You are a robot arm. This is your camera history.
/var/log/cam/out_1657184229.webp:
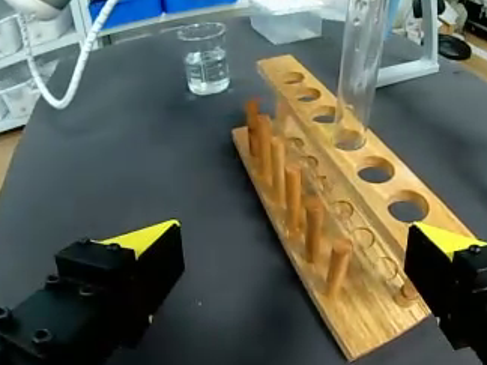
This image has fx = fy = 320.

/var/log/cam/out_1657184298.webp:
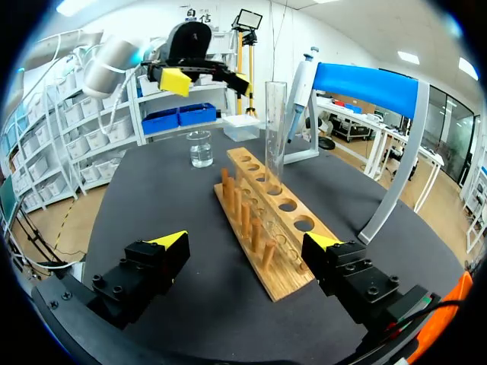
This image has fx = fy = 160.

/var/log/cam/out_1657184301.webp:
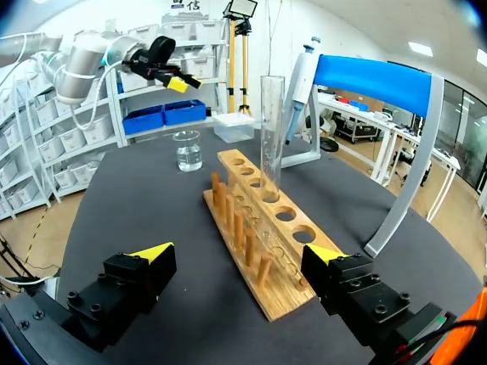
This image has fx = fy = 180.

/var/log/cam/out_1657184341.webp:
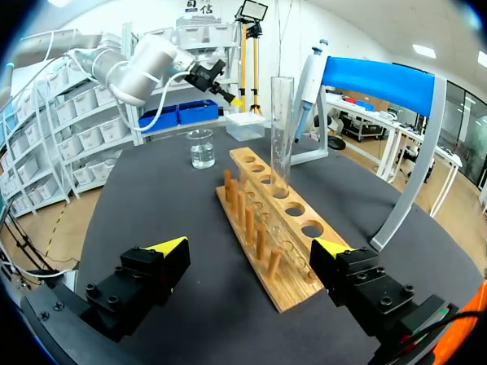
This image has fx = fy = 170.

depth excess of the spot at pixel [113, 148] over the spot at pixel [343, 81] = 1.448 metres.
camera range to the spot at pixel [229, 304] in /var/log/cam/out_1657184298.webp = 0.146 metres.
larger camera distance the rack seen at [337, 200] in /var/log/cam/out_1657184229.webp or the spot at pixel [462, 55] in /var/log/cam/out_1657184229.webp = The spot at pixel [462, 55] in /var/log/cam/out_1657184229.webp.
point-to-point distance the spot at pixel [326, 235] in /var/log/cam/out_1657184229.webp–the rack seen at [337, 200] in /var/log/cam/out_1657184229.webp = 0.036 metres.
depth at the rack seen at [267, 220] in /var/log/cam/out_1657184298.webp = 0.238 metres.
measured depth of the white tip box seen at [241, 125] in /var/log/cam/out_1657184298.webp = 0.526 metres.
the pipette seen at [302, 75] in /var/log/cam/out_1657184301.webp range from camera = 0.270 metres.
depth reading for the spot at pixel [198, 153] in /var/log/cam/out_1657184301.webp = 0.400 metres.
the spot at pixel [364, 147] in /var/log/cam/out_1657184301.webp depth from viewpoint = 2.629 metres.
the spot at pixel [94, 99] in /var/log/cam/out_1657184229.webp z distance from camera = 0.440 metres.
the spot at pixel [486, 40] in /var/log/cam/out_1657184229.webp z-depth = 2.219 metres.
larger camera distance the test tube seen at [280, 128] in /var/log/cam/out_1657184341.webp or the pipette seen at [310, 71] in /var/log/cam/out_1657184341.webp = The pipette.
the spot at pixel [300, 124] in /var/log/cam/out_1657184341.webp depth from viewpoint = 0.319 metres.
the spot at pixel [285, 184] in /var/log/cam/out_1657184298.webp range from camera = 0.345 metres.
